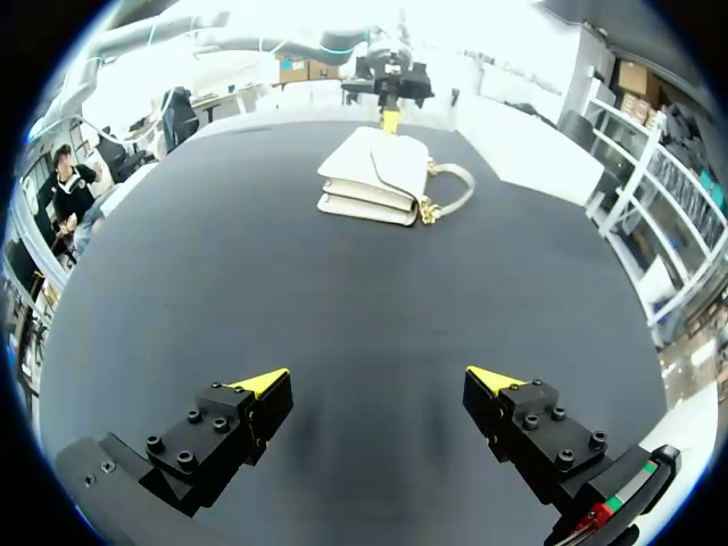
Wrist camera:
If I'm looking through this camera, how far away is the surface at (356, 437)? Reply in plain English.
The range from the camera to the surface at (356, 437) is 6.3 inches.
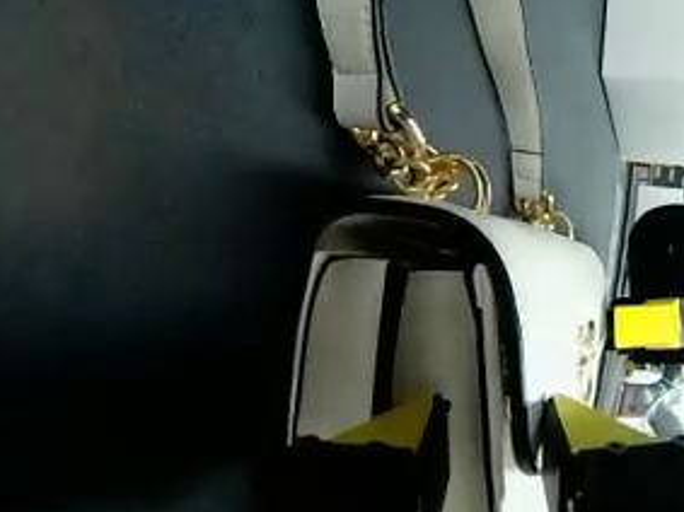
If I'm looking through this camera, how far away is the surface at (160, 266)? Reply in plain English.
The range from the camera to the surface at (160, 266) is 3.7 inches.
